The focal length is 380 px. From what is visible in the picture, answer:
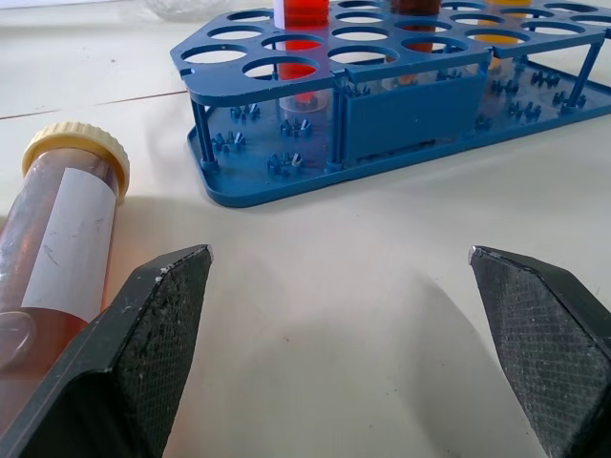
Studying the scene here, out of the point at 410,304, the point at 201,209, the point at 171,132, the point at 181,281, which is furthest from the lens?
the point at 171,132

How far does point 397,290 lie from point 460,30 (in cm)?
14.0

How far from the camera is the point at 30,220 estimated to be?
0.345 ft

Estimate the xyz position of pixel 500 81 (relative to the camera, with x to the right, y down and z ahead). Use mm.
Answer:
(123, -95, 235)

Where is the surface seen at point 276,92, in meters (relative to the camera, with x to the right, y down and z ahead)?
(-0.010, -0.050, 0.134)

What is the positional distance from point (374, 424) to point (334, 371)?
0.054 ft

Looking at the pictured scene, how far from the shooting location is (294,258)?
0.433 ft

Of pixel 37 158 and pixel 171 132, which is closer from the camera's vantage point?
pixel 37 158

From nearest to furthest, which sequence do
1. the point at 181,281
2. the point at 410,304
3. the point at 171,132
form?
the point at 181,281
the point at 410,304
the point at 171,132

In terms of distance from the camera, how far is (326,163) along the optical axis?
0.170 meters

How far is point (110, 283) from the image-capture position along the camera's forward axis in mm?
127

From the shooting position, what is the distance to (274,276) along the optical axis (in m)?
0.125

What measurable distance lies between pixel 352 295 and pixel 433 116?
95 mm

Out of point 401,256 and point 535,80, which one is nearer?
point 401,256

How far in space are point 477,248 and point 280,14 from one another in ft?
0.529

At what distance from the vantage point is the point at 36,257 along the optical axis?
9.6 centimetres

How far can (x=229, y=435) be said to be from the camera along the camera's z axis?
3.45 inches

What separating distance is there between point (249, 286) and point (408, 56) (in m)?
0.110

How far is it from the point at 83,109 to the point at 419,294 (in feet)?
0.766

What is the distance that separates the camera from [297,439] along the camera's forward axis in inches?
3.44

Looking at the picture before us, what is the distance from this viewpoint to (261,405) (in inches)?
3.67

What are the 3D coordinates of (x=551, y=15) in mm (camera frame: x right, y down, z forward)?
(138, -122, 209)

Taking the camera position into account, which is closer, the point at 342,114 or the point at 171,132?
the point at 342,114
